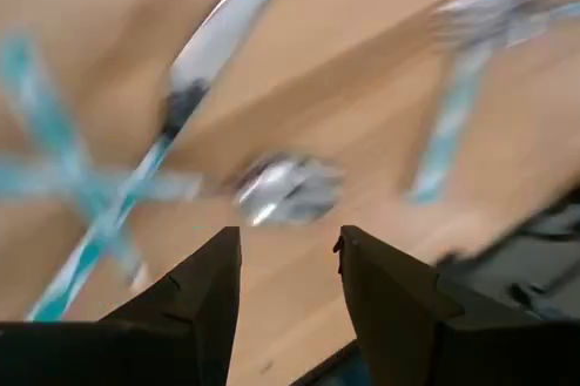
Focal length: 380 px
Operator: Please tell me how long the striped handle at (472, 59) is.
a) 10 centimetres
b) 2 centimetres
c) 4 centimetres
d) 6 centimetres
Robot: a)
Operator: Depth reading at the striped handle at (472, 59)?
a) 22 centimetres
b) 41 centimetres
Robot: a)
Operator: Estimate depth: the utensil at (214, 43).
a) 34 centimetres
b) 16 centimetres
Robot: b)
